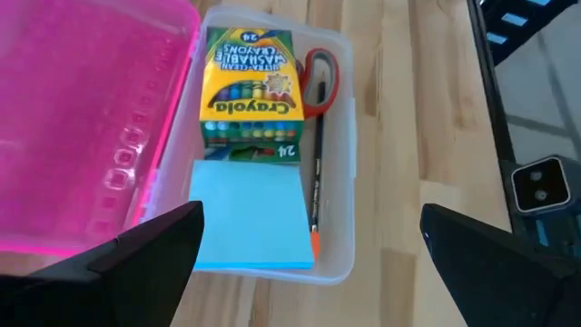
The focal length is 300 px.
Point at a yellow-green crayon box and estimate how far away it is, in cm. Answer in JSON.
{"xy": [251, 91], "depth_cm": 20.7}
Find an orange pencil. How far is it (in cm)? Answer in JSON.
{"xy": [315, 185], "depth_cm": 23.8}
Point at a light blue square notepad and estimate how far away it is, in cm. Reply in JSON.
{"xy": [247, 213], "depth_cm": 18.6}
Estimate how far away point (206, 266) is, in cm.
16.1
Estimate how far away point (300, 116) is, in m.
0.204
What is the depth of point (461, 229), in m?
0.086
